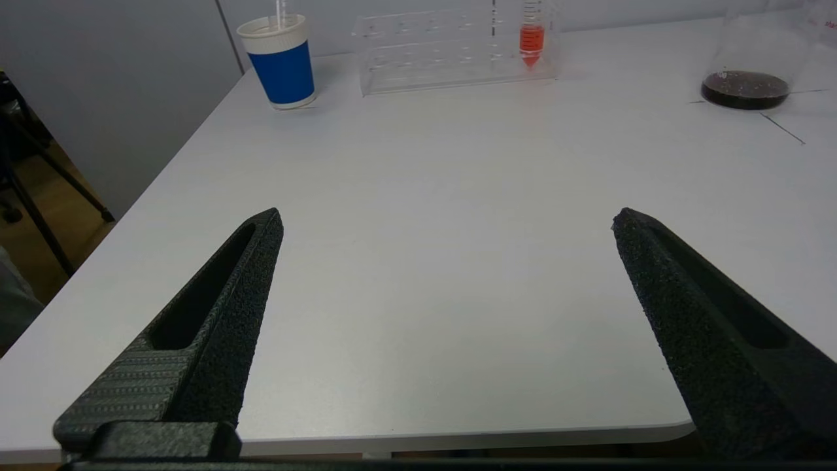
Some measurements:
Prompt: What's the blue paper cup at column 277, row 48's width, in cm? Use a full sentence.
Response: The width across the blue paper cup at column 277, row 48 works out to 6.5 cm.

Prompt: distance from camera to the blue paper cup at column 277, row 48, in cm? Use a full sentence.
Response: Relative to the camera, the blue paper cup at column 277, row 48 sits at a depth of 47.6 cm.

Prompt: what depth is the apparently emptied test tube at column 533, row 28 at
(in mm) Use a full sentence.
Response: Relative to the camera, the apparently emptied test tube at column 533, row 28 sits at a depth of 488 mm.

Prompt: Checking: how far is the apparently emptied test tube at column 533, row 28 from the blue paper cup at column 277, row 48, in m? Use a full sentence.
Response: The direct distance between the apparently emptied test tube at column 533, row 28 and the blue paper cup at column 277, row 48 works out to 0.295 m.

